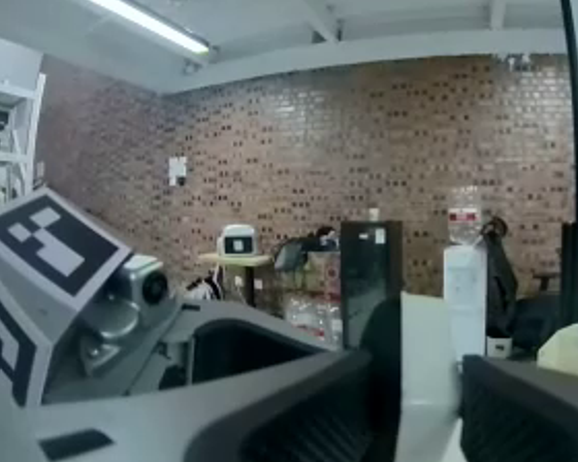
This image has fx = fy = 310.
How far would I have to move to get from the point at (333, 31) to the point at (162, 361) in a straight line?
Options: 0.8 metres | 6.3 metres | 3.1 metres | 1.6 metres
3.1 metres
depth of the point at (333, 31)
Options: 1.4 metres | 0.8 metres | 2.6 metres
2.6 metres
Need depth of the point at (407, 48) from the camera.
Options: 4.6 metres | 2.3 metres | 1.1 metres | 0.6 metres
2.3 metres
